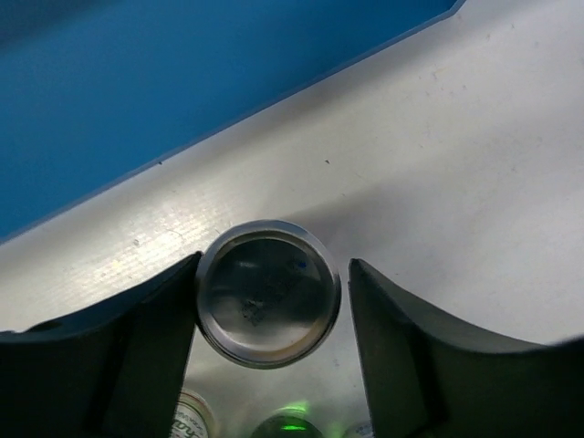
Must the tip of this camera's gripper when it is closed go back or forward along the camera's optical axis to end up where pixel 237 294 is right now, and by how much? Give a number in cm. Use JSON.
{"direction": "back", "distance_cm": 2.8}

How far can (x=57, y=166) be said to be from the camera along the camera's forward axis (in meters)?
0.240

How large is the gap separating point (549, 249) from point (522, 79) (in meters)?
0.127

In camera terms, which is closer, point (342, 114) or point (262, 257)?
point (262, 257)

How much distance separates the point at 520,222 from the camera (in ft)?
0.855

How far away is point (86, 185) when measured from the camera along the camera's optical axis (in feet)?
0.792

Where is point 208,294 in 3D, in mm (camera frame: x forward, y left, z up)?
(120, 28, -25)

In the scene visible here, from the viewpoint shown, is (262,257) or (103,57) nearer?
(262,257)

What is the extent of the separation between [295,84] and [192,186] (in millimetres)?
101

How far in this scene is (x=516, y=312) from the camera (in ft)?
0.853

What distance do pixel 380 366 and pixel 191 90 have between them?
8.48 inches

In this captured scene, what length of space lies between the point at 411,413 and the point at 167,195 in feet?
0.709

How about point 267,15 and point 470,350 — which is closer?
point 470,350

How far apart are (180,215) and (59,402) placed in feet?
0.646

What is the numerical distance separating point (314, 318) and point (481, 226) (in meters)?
0.191

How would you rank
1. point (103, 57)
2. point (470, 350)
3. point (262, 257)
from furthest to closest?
point (103, 57) → point (262, 257) → point (470, 350)

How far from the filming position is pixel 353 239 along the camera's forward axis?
25.6cm

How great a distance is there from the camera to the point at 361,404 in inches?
10.06

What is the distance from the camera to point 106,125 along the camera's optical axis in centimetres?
24.2

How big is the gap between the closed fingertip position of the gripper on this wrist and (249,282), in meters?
0.029

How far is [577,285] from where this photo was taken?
0.262 m

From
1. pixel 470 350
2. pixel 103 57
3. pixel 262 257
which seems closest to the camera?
pixel 470 350

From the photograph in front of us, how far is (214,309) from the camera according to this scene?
120 millimetres

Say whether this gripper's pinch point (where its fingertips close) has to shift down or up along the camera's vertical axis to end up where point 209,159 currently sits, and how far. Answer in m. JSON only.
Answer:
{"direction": "up", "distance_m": 0.061}

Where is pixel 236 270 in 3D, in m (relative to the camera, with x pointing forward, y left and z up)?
(0.121, 0.018, -0.017)

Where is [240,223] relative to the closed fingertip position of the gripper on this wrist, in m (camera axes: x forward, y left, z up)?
(0.103, 0.030, 0.016)

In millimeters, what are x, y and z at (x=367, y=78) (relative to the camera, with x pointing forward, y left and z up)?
(256, -55, 103)
